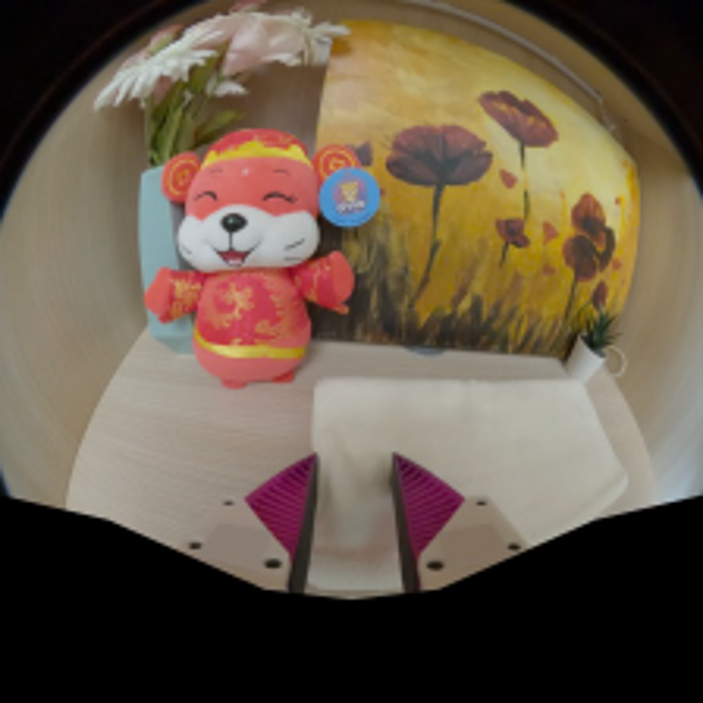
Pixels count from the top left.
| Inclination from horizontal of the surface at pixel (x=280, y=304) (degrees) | 67 deg |
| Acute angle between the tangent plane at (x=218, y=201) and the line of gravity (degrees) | 34 deg |
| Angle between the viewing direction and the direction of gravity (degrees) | 48 deg |
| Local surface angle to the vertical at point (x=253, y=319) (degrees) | 24 deg |
